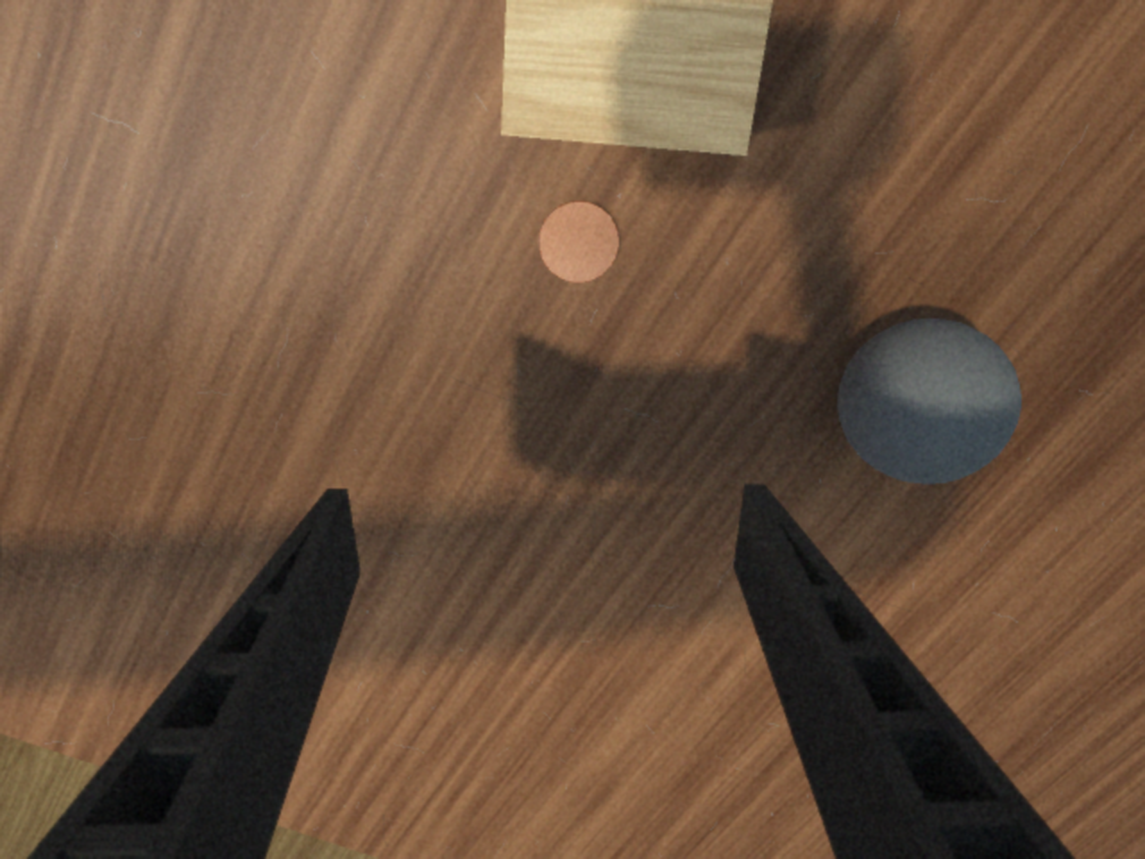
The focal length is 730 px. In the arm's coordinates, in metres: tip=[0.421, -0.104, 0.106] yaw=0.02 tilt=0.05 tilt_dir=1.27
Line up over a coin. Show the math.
Coin: pixel (578, 242)
Going straight down, the gripper lands at: (540, 333)
Offset right in the image ≈ 0.009 m
Offset up in the image ≈ 0.025 m
Image right, in the arm's axes = (cos(yaw), sin(yaw)) = (cos(0.02), sin(0.02)) = (1.000, 0.020)
Image up, in the arm's axes = (-sin(yaw), cos(yaw)) = (-0.020, 1.000)
Move = offset right × image right + offset up × image up = 0.009 × (1.000, 0.020) + 0.025 × (-0.020, 1.000) = (0.008, 0.025) m
Target = tip + move = (0.421, -0.104) + (0.008, 0.025) = (0.429, -0.079) m
Distance to move = √(0.008² + 0.025²) = 0.026 m
Lined up before the move (within 0.02 m)? 0.026 ≥ 0.02, so no
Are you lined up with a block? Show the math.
Block: pixel (634, 72)
Going straight down, the gripper lands at: (540, 333)
Offset right in the image ≈ 0.018 m
Offset up in the image ≈ 0.064 m
Image right, in the arm's axes = (cos(yaw), sin(yaw)) = (cos(0.02), sin(0.02)) = (1.000, 0.020)
Image up, in the arm's axes = (-sin(yaw), cos(yaw)) = (-0.020, 1.000)
Move = offset right × image right + offset up × image up = 0.018 × (1.000, 0.020) + 0.064 × (-0.020, 1.000) = (0.017, 0.064) m
Target = tip + move = (0.421, -0.104) + (0.017, 0.064) = (0.438, -0.040) m
Distance to move = √(0.017² + 0.064²) = 0.066 m
Lined up (within 0.02 m)? 0.066 ≥ 0.02, so no
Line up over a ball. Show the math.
Ball: pixel (929, 401)
Going straight down, the gripper lands at: (540, 333)
Offset right in the image ≈ 0.090 m
Offset up in the image ≈ -0.006 m
Image right, in the arm's axes = (cos(yaw), sin(yaw)) = (cos(0.02), sin(0.02)) = (1.000, 0.020)
Image up, in the arm's axes = (-sin(yaw), cos(yaw)) = (-0.020, 1.000)
Move = offset right × image right + offset up × image up = 0.090 × (1.000, 0.020) + (-0.006) × (-0.020, 1.000) = (0.090, -0.004) m
Target = tip + move = (0.421, -0.104) + (0.090, -0.004) = (0.511, -0.108) m
Distance to move = √(0.090² + (-0.004)²) = 0.090 m
Lined up before the move (within 0.02 m)? 0.090 ≥ 0.02, so no
